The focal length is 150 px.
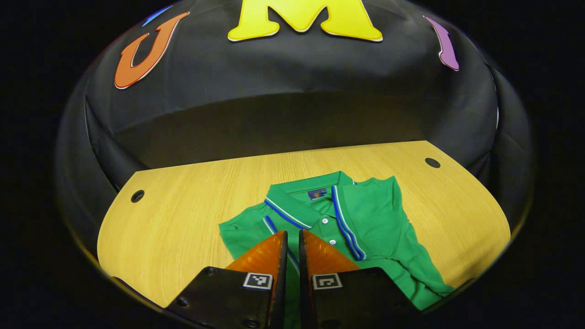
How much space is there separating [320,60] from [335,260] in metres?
0.31

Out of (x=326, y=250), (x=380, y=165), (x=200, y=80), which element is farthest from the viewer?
(x=380, y=165)

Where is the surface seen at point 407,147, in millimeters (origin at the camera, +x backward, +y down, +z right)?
(-336, -63, 346)

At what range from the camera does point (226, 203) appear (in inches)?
9.50

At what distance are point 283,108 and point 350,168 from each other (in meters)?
0.19

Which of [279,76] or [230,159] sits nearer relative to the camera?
[279,76]

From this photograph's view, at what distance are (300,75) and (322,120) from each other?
117 mm

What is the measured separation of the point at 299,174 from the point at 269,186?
6.6 centimetres

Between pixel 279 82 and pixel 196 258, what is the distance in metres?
0.36

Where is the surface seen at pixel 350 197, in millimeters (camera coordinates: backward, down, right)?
(-211, 56, 91)

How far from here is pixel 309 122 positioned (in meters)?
0.29

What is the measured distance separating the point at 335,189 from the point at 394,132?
0.29 meters

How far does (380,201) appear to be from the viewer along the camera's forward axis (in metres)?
0.20

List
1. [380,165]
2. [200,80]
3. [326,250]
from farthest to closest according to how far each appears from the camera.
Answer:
[380,165]
[200,80]
[326,250]

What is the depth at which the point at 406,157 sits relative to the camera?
29.6 centimetres

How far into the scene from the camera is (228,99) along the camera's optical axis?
8.97 inches

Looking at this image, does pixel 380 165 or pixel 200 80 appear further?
pixel 380 165

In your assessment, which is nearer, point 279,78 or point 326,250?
point 326,250

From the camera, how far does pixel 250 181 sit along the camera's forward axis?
0.29 m

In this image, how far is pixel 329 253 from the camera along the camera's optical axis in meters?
0.09

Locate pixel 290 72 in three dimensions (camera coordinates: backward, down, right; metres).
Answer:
(-0.208, -0.186, -0.002)

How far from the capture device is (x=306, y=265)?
0.07m

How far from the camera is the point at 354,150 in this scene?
0.34 metres
